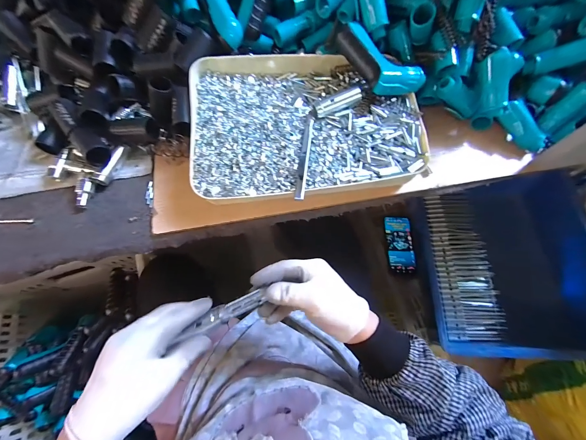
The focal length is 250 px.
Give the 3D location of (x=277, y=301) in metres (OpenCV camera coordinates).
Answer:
(-0.019, 0.096, 0.288)

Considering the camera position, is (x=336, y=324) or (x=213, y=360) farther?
(x=213, y=360)

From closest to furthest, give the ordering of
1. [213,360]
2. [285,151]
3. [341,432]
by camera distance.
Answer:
[341,432]
[285,151]
[213,360]

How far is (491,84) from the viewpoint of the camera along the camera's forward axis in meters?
0.36

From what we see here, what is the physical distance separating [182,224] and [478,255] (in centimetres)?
66.5

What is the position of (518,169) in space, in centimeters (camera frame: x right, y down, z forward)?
(36.7, -8.1, 40.1)

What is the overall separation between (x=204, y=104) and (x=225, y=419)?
40.8 centimetres

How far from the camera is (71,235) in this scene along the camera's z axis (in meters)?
0.36

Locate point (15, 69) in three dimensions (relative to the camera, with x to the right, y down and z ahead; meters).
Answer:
(-0.466, -0.252, 0.413)

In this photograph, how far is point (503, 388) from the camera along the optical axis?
0.70m

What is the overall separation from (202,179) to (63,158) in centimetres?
25.1

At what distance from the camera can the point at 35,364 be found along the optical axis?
55.7 cm

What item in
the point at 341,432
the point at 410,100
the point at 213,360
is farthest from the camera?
the point at 213,360

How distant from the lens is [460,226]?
0.61m

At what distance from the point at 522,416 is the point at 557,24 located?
883mm

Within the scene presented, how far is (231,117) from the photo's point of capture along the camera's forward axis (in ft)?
1.17

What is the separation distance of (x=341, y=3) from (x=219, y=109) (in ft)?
0.81

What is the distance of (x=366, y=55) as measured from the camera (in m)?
0.34

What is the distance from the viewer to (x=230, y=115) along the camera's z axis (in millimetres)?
356

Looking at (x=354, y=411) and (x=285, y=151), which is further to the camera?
(x=285, y=151)

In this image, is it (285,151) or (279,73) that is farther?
(279,73)

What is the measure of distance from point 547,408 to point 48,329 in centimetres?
121.8

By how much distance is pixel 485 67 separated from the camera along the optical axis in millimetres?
358
